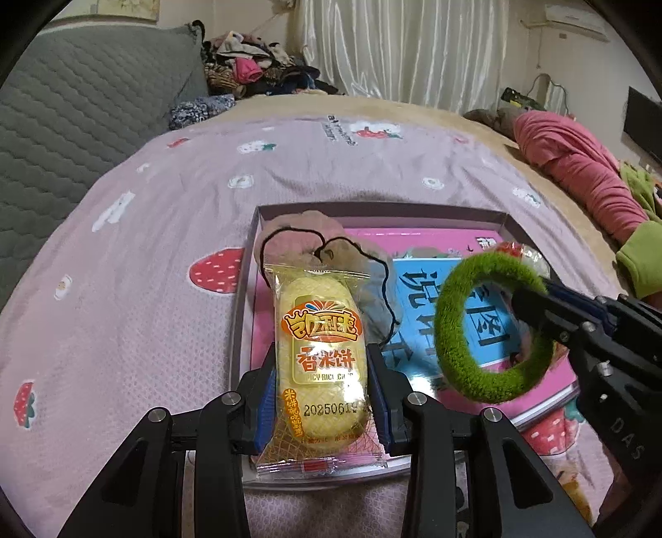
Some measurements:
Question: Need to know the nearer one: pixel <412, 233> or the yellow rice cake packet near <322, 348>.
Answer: The yellow rice cake packet near <322, 348>

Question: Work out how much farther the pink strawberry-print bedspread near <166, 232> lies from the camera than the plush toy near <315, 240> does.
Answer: 7.8 centimetres

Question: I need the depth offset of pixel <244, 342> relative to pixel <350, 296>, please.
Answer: 3.2 centimetres

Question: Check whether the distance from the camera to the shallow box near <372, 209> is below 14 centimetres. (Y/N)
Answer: N

